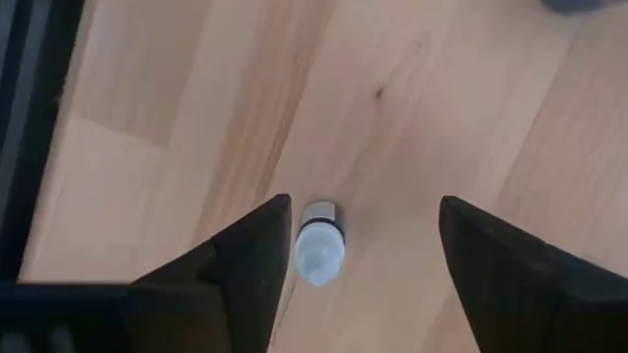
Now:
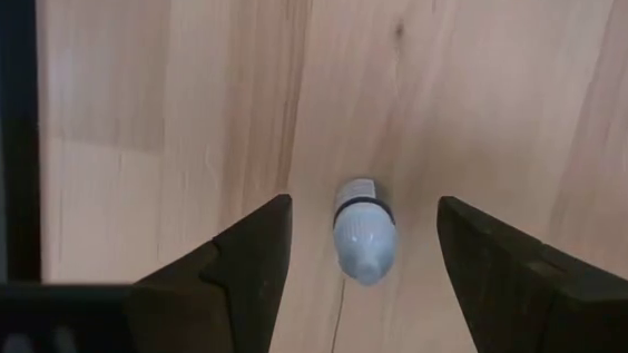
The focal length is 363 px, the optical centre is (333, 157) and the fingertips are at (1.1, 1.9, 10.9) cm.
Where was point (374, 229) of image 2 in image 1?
[328, 244]
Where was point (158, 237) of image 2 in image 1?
[144, 232]
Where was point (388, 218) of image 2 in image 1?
[339, 236]
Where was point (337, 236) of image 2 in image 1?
[299, 247]
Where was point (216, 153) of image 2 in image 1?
[211, 160]
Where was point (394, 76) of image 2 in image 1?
[370, 125]
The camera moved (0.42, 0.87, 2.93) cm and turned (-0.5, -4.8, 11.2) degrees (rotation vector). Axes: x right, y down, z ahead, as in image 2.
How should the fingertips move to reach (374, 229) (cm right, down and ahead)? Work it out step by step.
Same point in image 1: (328, 244)
Lens distortion: small
Corrected for the turn = (328, 244) rotated by (0.5, 4.8, -11.2) degrees = (375, 237)
Parallax in y = 237 − 229 = 8 px, too small to triangulate
Depth ≈ 9.7 cm
Right of the camera = (x − centre x) × depth ÷ focal length = (374 − 333) × 9.7 ÷ 363 = 1.1 cm
Down from the camera = (y − centre y) × depth ÷ focal length = (229 − 157) × 9.7 ÷ 363 = 1.9 cm
Offset = (right, down, depth) − fingertips = (1.1, 1.9, 9.7) − (1.1, 1.9, 10.9) = (0.0, 0.0, -1.2) cm
Is that point where the fingertips would close? yes
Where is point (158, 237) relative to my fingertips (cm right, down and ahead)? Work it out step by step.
Same point in image 1: (144, 232)
Lens distortion: small
Corrected for the turn = (144, 232) rotated by (0.5, 4.8, -11.2) degrees = (198, 257)
Parallax in x = 198 − 158 = 40 px
Pixels from centre = 198 − 333 = -135 px
Depth = (focal length × move right − pixels from centre × move ahead) ÷ parallax = (363 × 0.42 − (-135) × 2.93) ÷ 40 = (152.46 − (-395.55)) ÷ 40 = 548.01 ÷ 40 = 13.7 cm
Right of the camera = (x − centre x) × depth ÷ focal length = (158 − 333) × 13.7 ÷ 363 = -6.6 cm
Down from the camera = (y − centre y) × depth ÷ focal length = (237 − 157) × 13.7 ÷ 363 = 3.0 cm
Offset = (right, down, depth) − fingertips = (-6.6, 3.0, 13.7) − (1.1, 1.9, 10.9) = (-7.7, 1.1, 2.8) cm
Is that point where the fingertips would close? no
